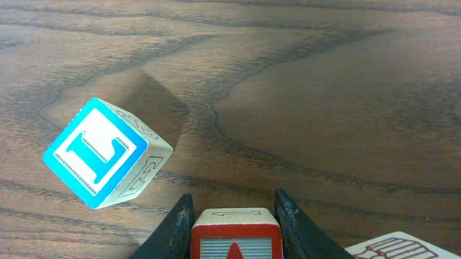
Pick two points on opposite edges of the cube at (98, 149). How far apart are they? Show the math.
True size ≈ 3.9 cm
Endpoints: (69, 124), (143, 188)
Apparent size = √((143 − 69)² + (188 − 124)²) = 98 px
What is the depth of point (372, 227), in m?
0.10
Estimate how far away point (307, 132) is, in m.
0.11
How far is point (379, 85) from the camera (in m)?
0.11
